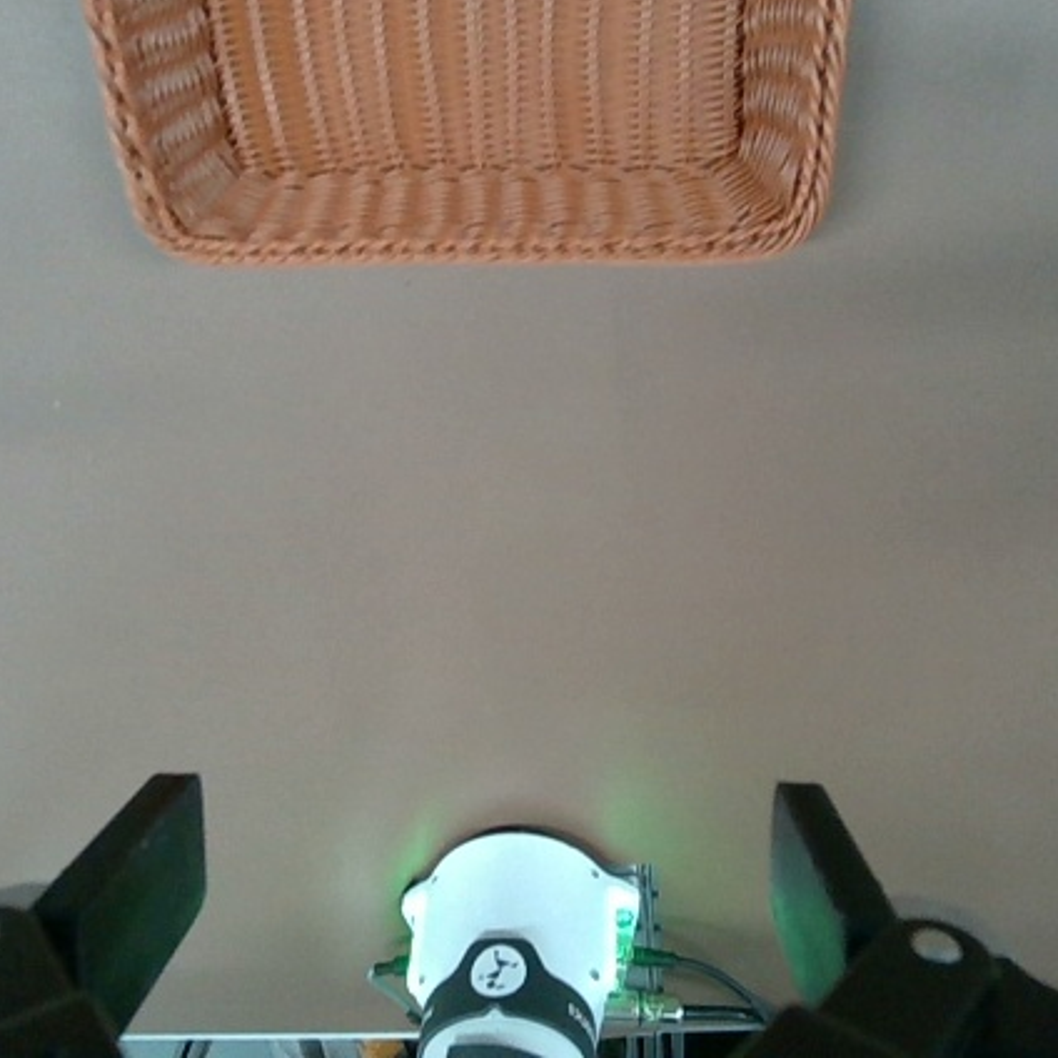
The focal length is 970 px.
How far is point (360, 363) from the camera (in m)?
0.575
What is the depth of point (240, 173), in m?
0.522
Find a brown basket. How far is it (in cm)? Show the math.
Position in the image: (363, 58)
Opposite edges: (98, 61), (842, 61)
Size in pixels = 842 - 98 = 744 px
True size ≈ 34.4 cm
Depth = focal length · true size / size in pixels = 970 · 34.4 / 744 = 44.8 cm
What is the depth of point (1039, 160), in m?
0.507
